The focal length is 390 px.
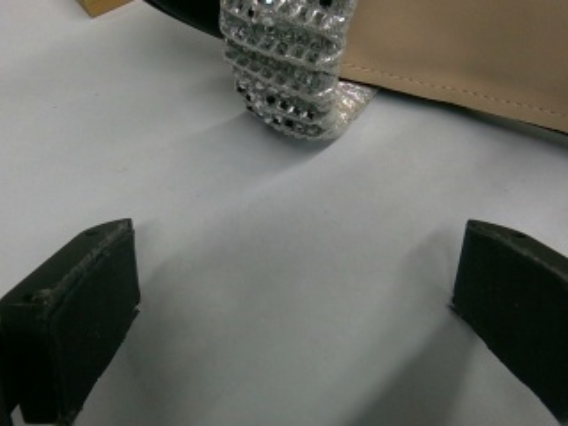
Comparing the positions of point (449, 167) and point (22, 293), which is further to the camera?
point (449, 167)

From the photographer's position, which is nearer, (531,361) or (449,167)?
(531,361)

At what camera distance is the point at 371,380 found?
100mm

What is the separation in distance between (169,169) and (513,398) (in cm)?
11.4

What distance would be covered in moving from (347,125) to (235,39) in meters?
0.05

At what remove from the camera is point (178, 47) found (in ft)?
0.49

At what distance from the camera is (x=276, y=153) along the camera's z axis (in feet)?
0.42

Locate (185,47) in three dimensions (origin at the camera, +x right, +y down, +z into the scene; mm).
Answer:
(-39, -65, 149)

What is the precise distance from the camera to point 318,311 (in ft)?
0.35

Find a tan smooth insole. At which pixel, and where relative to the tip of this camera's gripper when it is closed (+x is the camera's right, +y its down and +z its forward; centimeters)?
[508,61], offset (6.3, -5.3, 0.4)

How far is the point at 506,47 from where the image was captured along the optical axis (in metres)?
0.12

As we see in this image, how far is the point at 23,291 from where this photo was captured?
2.36 inches

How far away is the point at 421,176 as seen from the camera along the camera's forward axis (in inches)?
5.01

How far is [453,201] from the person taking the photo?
0.12 m

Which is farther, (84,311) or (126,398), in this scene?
(126,398)

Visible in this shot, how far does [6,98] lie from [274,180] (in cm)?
10.4

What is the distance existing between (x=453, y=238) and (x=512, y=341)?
0.146ft

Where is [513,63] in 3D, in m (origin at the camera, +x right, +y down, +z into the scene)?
(0.068, -0.044, 0.117)
